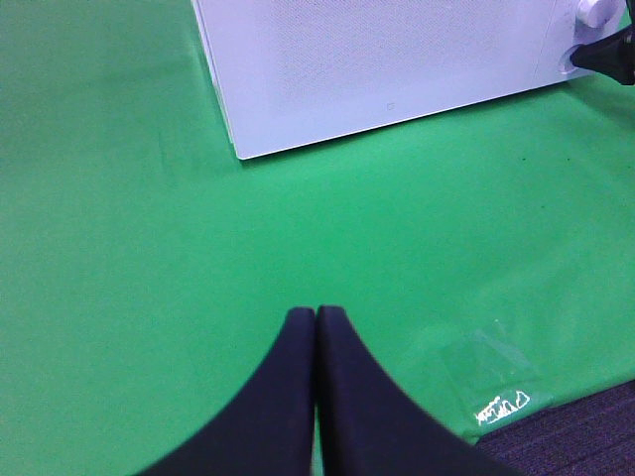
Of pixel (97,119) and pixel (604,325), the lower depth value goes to pixel (604,325).
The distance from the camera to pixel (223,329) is 16 inches.
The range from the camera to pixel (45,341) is 16 inches.
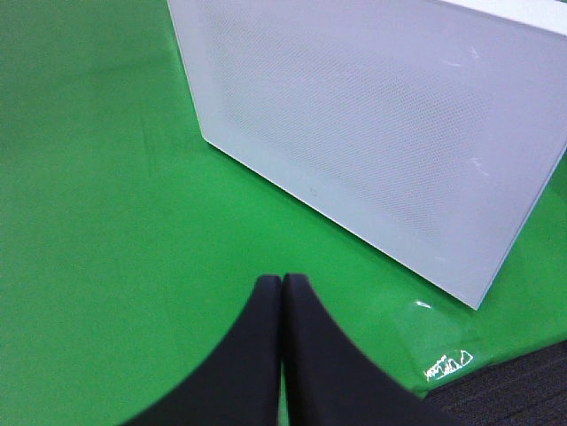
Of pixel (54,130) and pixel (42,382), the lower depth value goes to pixel (42,382).
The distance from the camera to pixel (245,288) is 16 inches.
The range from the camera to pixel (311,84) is 13 inches.
